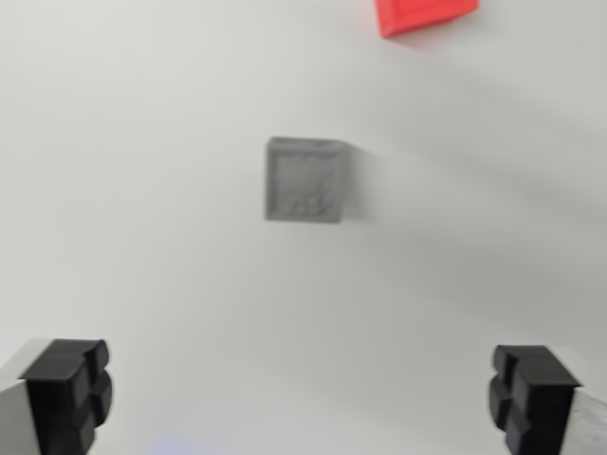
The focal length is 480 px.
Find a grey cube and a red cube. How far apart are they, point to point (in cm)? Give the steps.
Grey cube: pixel (306, 168), depth ~ 32.7 cm
Red cube: pixel (401, 16), depth ~ 30.0 cm
Gap across the image ~ 10.8 cm
Depth gap = 32.7 - 30.0 = 2.7 cm
Straight-line distance = sqrt(gap across the image**2 + depth gap**2) = sqrt(10.8**2 + 2.7**2) = 11.1 cm
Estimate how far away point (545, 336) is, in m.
0.416
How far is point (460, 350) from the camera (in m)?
0.419
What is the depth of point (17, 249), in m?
0.395
